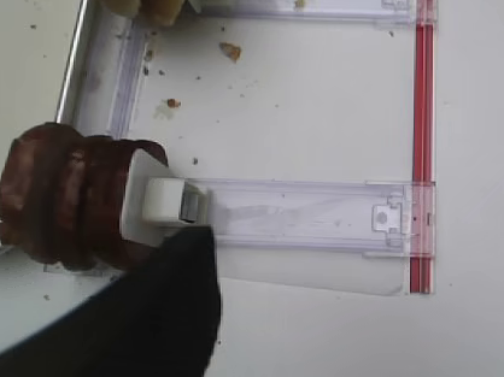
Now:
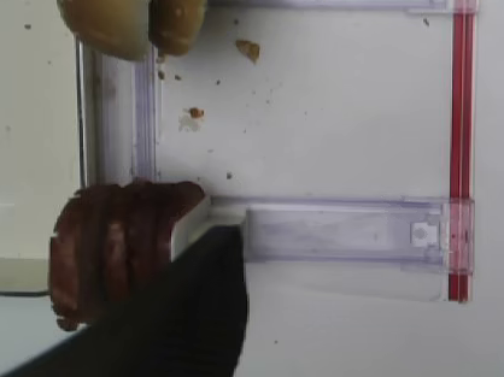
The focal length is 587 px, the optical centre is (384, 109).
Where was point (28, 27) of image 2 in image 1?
[33, 27]
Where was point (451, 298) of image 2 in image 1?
[412, 290]
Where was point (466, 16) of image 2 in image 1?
[426, 28]
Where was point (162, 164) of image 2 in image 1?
hidden
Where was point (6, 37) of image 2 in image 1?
[12, 36]
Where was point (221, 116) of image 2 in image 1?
[196, 106]
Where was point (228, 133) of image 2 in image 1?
[201, 122]
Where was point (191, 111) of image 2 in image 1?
[168, 101]
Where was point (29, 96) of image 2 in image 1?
[19, 86]
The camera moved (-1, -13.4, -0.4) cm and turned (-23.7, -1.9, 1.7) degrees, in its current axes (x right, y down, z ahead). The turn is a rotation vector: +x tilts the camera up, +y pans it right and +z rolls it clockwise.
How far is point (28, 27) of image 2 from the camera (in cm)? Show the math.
Match in image 1: (33, 27)
Lens distortion: small
Without the rotation = (33, 27) rotated by (23.7, 1.9, -1.7) degrees = (1, -235)
Parallax in y = -235 - 27 = -262 px
Pixels from centre = -235 - 109 = -344 px
Depth = (focal length * move down - pixels from centre * move ahead) / parallax = (587 * (-13.4) - (-344) * (-0.4)) / (-262) = (-7865.8 - 137.6) / (-262) = -8003.4 / (-262) = 30.5 cm
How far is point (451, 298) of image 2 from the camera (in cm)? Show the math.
Match in image 1: (412, 290)
Lens distortion: small
Without the rotation = (412, 290) rotated by (23.7, 1.9, -1.7) degrees = (432, 40)
Parallax in y = 40 - 298 = -258 px
Pixels from centre = 40 - 109 = -69 px
Depth = (focal length * move down - pixels from centre * move ahead) / parallax = (587 * (-13.4) - (-69) * (-0.4)) / (-258) = (-7865.8 - 27.6) / (-258) = -7893.4 / (-258) = 30.6 cm
